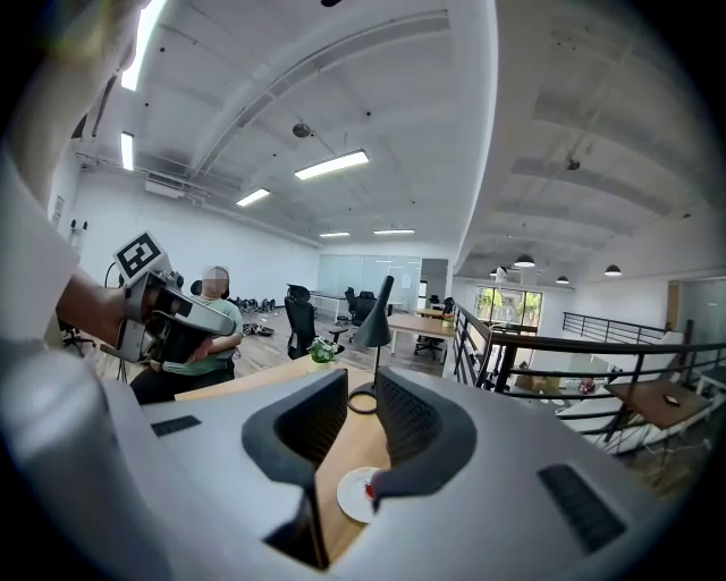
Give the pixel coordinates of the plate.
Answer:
(348, 499)

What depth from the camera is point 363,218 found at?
19.100 ft

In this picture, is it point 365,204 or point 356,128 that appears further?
point 365,204

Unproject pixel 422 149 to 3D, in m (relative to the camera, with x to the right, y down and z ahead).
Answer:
(0.974, -2.336, 2.352)

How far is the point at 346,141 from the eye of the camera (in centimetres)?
237.2

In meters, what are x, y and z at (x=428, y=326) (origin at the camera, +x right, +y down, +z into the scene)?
(0.844, 0.537, 2.170)

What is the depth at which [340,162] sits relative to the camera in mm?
1955

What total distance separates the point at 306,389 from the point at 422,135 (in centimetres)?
324.6

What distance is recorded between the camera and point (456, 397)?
6.5cm

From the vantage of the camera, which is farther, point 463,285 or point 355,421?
point 463,285

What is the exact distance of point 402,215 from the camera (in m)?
5.049

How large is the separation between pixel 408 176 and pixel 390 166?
48.1cm

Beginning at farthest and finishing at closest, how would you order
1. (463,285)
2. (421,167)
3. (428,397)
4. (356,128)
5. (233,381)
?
(463,285), (421,167), (356,128), (233,381), (428,397)

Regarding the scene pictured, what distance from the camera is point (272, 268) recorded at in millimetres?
5387

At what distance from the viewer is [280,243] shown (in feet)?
18.431

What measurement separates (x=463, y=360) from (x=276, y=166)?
4933 millimetres

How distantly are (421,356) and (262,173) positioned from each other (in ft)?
17.522

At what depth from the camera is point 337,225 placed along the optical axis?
6.296 meters
